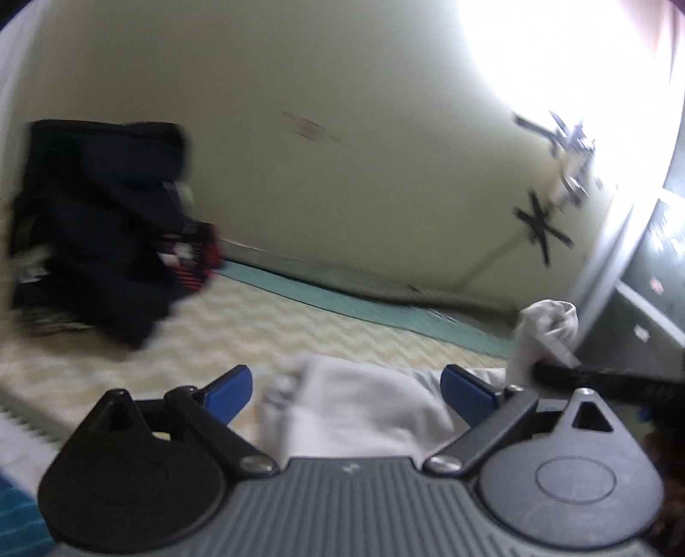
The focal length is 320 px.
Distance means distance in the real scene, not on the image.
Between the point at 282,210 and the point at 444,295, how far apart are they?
305 mm

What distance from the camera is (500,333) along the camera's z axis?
555 mm

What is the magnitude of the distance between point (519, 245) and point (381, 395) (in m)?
0.50

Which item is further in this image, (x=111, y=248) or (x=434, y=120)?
(x=434, y=120)

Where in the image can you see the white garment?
[355, 403]

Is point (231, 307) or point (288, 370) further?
point (231, 307)

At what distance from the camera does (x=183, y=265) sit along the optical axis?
1.062 ft

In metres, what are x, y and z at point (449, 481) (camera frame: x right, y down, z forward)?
(0.020, 0.038, 0.053)

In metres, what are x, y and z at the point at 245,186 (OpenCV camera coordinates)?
(-0.153, -0.157, 0.433)

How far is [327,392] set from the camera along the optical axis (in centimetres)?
23.9

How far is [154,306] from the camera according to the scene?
21.8 centimetres

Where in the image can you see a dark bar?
[600, 377]

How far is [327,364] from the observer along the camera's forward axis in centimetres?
25.7

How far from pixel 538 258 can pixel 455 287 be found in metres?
0.22

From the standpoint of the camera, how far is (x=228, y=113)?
0.37 m

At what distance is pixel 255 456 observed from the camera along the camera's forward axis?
0.06 meters

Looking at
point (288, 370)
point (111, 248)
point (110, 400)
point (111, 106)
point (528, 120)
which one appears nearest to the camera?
point (110, 400)

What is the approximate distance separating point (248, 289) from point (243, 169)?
0.612 feet

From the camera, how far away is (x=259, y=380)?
0.25 metres
